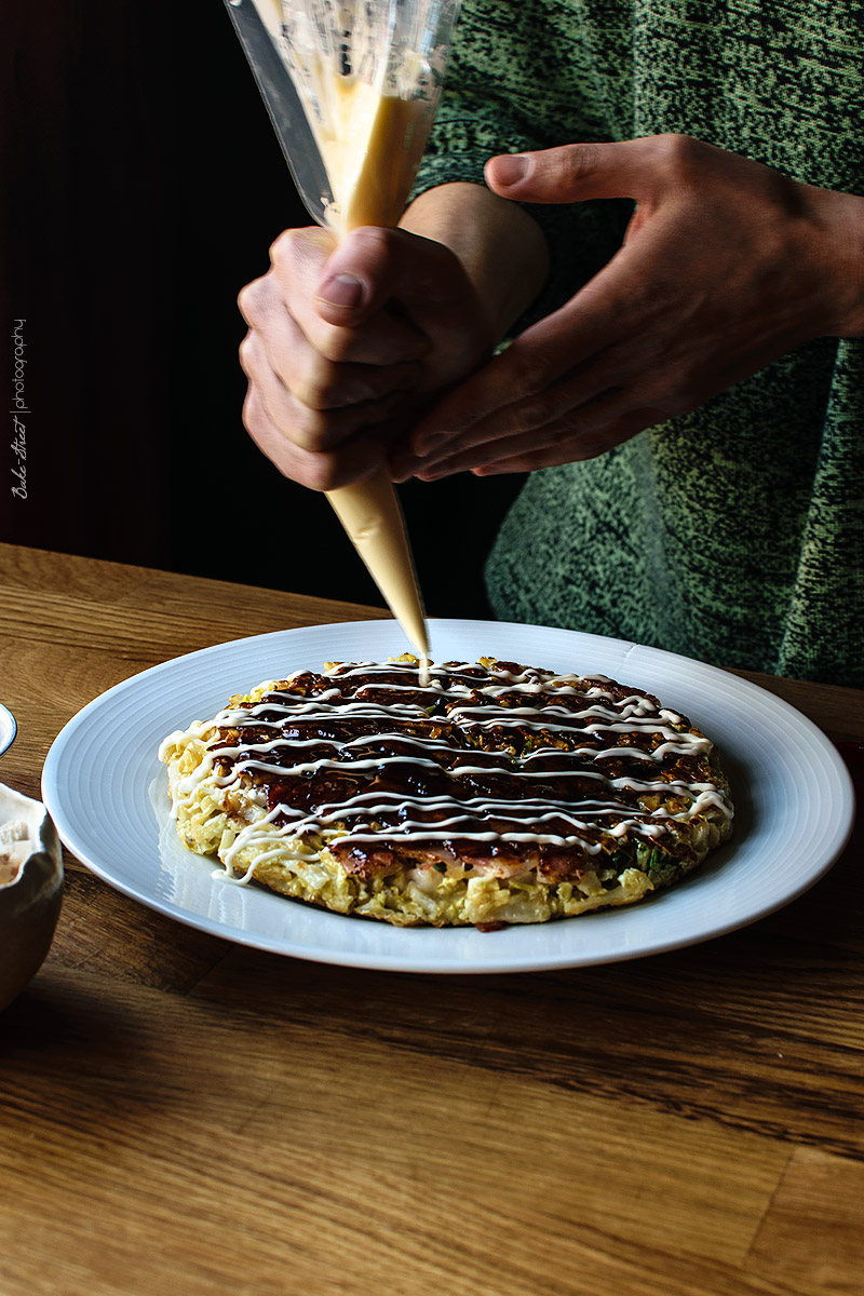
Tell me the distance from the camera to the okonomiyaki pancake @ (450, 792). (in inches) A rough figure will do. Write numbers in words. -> Twenty-four inches
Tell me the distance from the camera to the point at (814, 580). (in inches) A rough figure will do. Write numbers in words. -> Thirty-four inches
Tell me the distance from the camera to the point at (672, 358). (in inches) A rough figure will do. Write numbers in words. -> Twenty-seven inches
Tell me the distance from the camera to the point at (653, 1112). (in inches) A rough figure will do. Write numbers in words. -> Twenty inches
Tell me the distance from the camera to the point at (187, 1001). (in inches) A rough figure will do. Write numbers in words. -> Twenty-one inches
